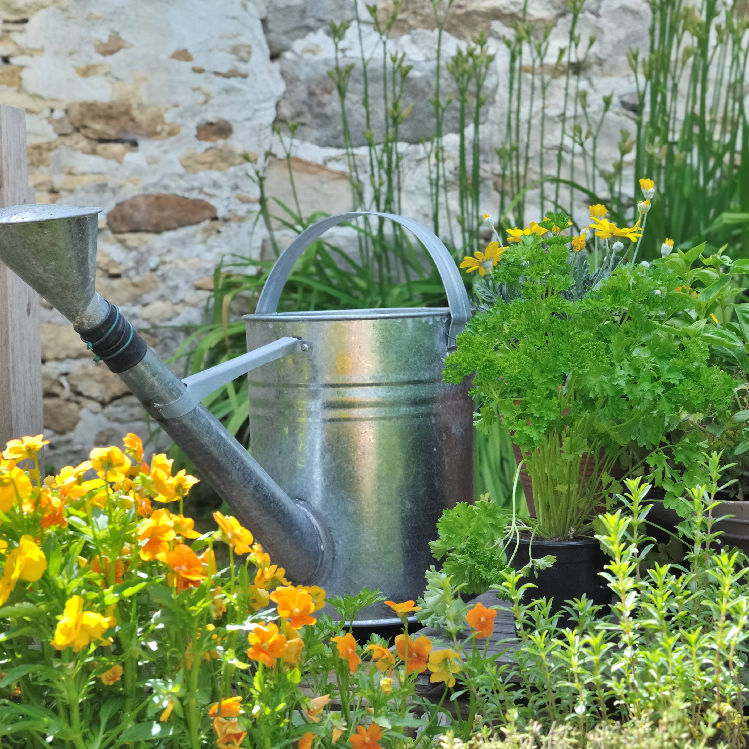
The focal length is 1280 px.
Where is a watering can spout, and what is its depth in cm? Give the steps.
Pixel: (152, 381)
Edge pixels: (10, 209), (327, 569)
Size in pixels = √((327 - 10)² + (569 - 209)²) = 480 px
Real size ≈ 40.2 cm
Distance = focal length × real size / size in pixels = 1280 × 40.2 / 480 = 107.2 cm
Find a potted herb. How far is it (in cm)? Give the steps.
Pixel: (583, 388)
Edge pixels: (563, 600), (566, 219)
Size in pixels = √((566 - 563)² + (600 - 219)²) = 381 px
Real size ≈ 32.6 cm
Distance = focal length × real size / size in pixels = 1280 × 32.6 / 381 = 109.5 cm
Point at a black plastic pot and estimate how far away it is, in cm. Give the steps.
Pixel: (564, 569)
Edge pixels: (506, 554), (610, 588)
Size in pixels = √((610 - 506)² + (588 - 554)²) = 109 px
Real size ≈ 9.5 cm
Distance = focal length × real size / size in pixels = 1280 × 9.5 / 109 = 111.6 cm
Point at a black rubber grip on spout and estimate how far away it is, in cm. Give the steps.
Pixel: (114, 341)
Edge pixels: (98, 325), (137, 363)
Size in pixels = √((137 - 98)² + (363 - 325)²) = 54 px
Real size ≈ 4.4 cm
Distance = focal length × real size / size in pixels = 1280 × 4.4 / 54 = 104.3 cm
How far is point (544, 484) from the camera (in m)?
1.14
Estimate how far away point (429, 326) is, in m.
1.33
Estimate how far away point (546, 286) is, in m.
1.11
